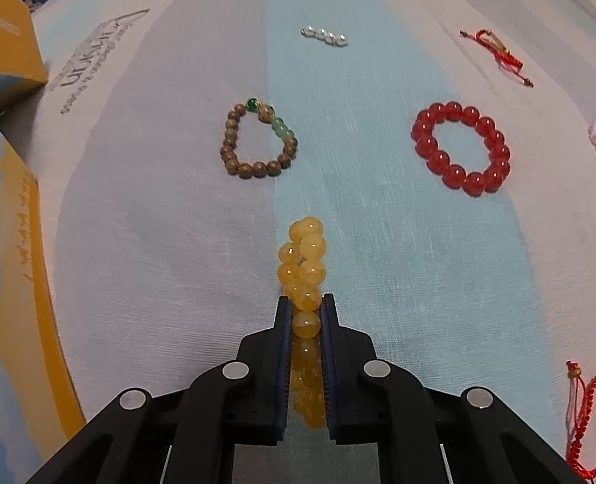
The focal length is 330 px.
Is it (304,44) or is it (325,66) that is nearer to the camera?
(325,66)

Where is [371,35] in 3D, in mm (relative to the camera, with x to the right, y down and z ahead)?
(72, -202, 275)

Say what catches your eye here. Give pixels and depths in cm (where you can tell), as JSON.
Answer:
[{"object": "striped cloth", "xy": [178, 221], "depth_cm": 18.0}, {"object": "brown bead bracelet", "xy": [256, 143]}, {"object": "yellow bead bracelet", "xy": [305, 264]}, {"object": "short pearl string", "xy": [325, 36]}, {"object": "red bead bracelet", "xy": [461, 148]}]

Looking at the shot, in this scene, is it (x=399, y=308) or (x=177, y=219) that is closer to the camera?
(x=399, y=308)

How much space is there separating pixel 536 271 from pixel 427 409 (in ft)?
0.482

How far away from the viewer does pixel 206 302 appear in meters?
0.159

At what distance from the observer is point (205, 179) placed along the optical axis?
0.192m

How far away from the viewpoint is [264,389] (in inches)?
2.90

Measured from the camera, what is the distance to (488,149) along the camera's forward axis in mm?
195

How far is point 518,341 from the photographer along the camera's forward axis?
14.1 cm

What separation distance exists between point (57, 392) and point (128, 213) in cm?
11.4

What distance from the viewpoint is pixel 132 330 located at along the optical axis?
0.502 ft

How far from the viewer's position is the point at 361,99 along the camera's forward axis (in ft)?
0.729

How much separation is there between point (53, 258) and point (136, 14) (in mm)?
402

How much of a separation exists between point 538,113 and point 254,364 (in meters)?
0.291

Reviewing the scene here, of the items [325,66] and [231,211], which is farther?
[325,66]

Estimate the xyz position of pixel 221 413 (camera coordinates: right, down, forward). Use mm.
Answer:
(-16, 36, 62)

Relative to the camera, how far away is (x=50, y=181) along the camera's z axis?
0.200 meters
